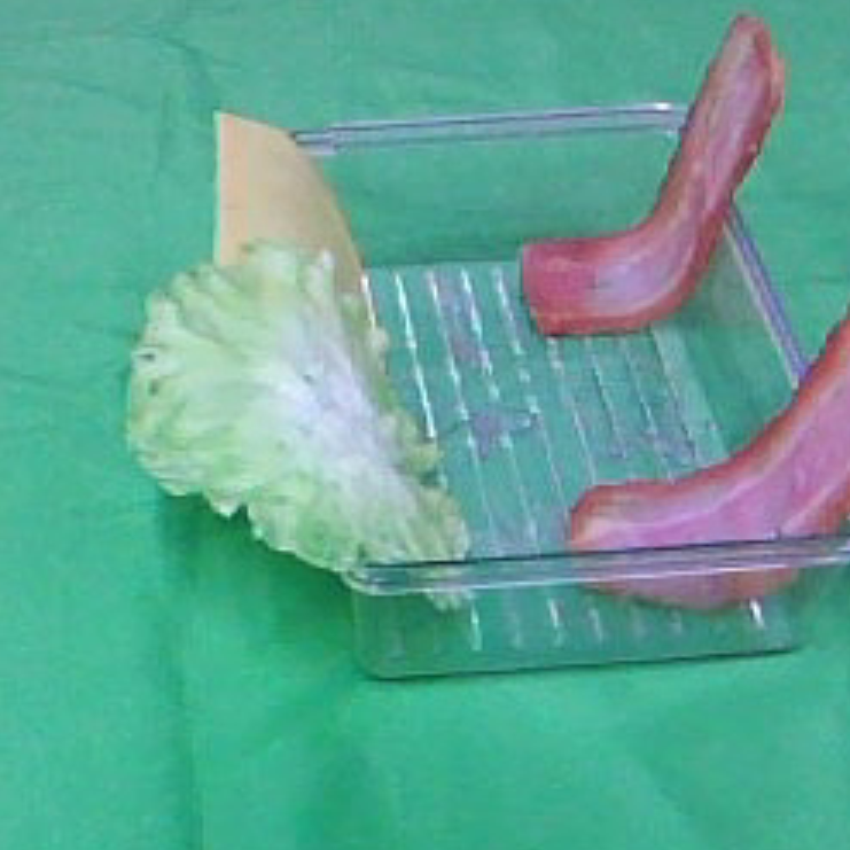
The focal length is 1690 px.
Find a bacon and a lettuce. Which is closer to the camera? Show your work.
Bacon: at (624, 280), depth ≈ 54.6 cm
Lettuce: at (263, 407), depth ≈ 43.7 cm
Depths: 43.7 < 54.6
Answer: lettuce
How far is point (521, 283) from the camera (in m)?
0.56
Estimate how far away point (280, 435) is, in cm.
43.1
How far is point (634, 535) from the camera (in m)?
0.48
